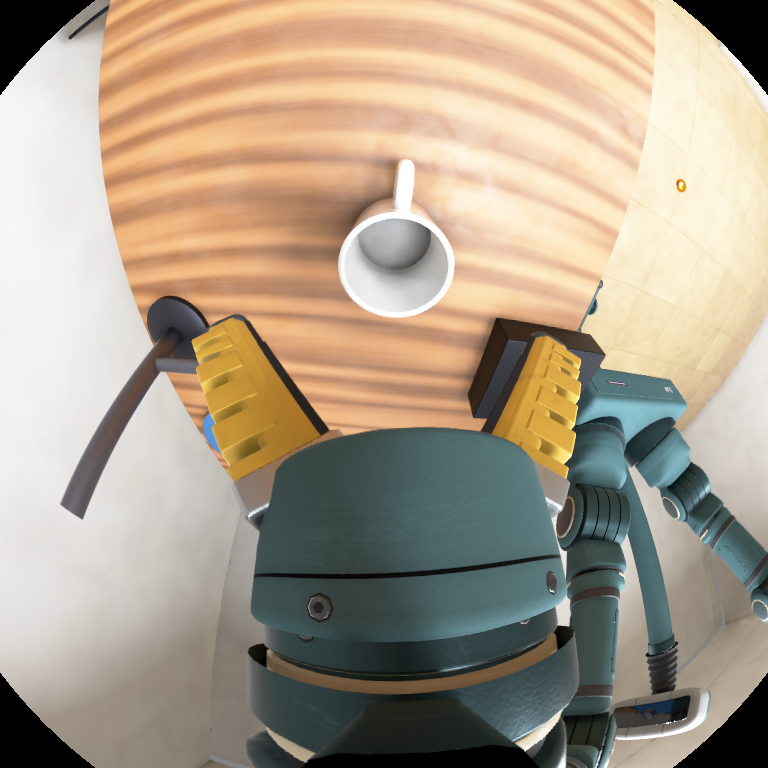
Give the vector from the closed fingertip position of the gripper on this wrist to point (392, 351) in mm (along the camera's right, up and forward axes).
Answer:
(7, 25, 233)

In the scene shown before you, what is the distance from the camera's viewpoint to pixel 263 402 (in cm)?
7.0

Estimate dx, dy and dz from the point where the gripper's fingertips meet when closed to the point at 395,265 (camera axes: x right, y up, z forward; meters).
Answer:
(0.008, 0.101, 0.149)

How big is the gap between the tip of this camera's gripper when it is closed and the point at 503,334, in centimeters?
21.5

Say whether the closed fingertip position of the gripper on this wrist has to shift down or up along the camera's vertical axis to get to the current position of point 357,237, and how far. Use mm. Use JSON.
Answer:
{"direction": "up", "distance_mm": 120}

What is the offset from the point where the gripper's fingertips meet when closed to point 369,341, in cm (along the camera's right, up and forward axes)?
(-2.1, 3.6, 22.3)

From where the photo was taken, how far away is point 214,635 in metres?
1.082

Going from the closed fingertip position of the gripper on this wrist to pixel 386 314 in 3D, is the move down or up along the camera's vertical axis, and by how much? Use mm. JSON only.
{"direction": "up", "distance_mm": 37}

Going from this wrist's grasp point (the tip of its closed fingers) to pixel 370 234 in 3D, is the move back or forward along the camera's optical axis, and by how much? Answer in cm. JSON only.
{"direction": "forward", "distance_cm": 12.7}

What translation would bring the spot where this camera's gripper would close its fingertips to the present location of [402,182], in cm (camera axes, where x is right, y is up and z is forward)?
(0.8, 11.4, 3.6)

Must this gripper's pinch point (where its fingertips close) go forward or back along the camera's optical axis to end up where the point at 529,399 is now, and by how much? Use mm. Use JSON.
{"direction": "back", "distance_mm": 38}

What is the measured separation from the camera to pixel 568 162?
17.8 centimetres

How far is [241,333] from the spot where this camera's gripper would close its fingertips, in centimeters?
5.9

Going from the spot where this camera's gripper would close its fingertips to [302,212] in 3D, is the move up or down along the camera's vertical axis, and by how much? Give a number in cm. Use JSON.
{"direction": "up", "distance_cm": 14.7}

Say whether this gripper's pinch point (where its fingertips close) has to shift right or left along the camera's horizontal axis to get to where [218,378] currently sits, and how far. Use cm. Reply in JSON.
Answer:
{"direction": "left", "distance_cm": 5.2}

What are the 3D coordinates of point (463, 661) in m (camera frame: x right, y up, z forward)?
(0.010, -0.036, 0.024)

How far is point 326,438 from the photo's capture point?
62mm

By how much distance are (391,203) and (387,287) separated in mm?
73

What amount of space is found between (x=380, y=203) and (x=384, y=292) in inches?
3.00

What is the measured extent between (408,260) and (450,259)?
0.092 m
